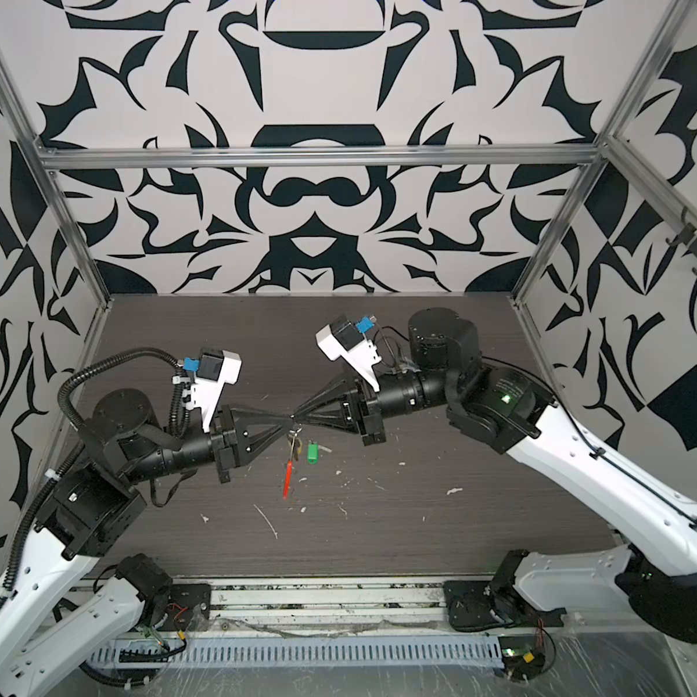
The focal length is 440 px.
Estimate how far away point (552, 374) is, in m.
1.129
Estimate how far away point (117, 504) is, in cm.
45.3
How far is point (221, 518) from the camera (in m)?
0.856
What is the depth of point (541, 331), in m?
1.190
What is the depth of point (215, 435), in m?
0.480
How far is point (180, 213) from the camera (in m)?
1.086
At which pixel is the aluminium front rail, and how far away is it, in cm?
(285, 603), 76.1 cm
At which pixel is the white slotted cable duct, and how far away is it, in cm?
(108, 650), 71.6 cm
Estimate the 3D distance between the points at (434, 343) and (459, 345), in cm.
2.5
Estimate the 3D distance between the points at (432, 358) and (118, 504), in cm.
36.6
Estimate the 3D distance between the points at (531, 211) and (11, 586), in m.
1.207
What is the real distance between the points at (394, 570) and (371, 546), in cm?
5.4
